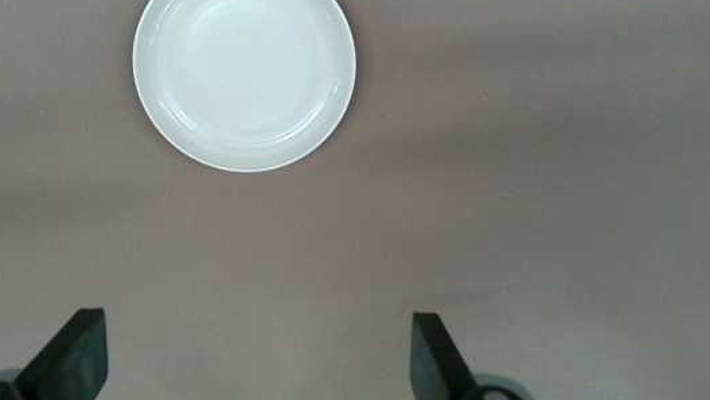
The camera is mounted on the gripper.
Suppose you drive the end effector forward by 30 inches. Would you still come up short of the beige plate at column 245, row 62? No.
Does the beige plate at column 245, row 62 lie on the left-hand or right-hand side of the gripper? Going by the photo, left.
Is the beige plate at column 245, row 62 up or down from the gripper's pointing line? Move the gripper up.
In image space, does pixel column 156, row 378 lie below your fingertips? Yes.
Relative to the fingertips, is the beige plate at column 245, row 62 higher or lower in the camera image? The beige plate at column 245, row 62 is higher in the camera image.
